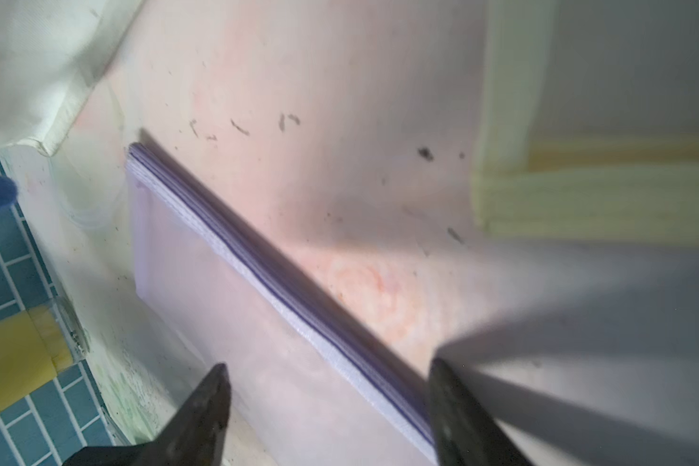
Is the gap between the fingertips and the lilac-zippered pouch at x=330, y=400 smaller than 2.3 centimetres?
No.

